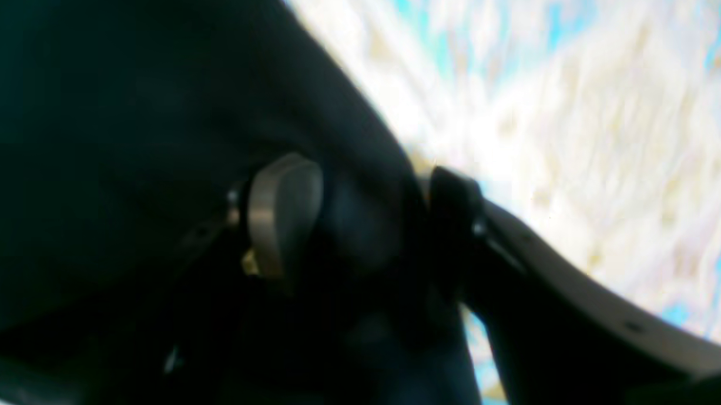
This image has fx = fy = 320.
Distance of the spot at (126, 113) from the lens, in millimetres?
119 millimetres

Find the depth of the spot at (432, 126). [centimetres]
13.1 centimetres

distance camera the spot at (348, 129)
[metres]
0.118 metres

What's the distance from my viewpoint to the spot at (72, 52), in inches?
4.6 inches

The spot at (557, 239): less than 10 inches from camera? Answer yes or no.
yes

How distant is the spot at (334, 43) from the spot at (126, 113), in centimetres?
8.2 centimetres

